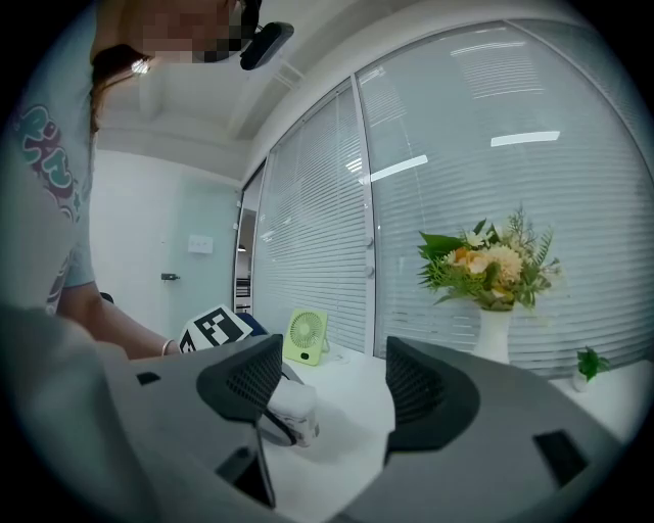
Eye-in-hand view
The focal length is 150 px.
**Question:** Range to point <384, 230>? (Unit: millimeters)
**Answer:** 473

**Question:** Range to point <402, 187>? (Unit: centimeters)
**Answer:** 44

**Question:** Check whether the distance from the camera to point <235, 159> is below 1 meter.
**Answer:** No

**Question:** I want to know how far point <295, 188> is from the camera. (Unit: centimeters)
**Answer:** 89

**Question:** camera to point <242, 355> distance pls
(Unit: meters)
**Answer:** 0.06

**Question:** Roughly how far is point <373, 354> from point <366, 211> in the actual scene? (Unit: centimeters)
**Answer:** 48

